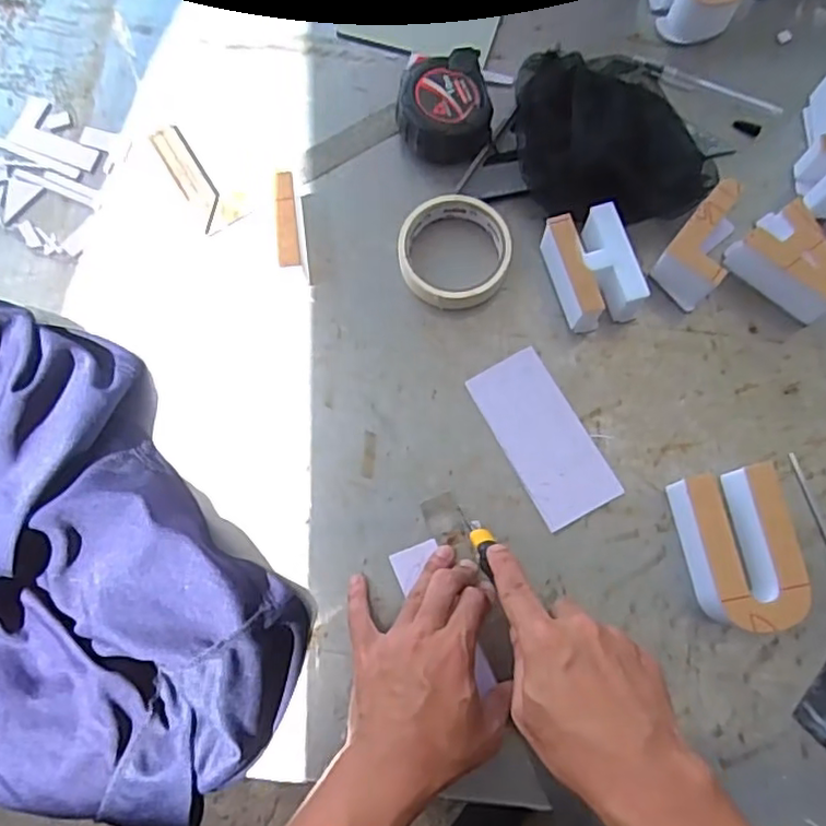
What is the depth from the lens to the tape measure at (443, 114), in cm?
57.4
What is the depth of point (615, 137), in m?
0.524
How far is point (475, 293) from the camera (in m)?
0.535
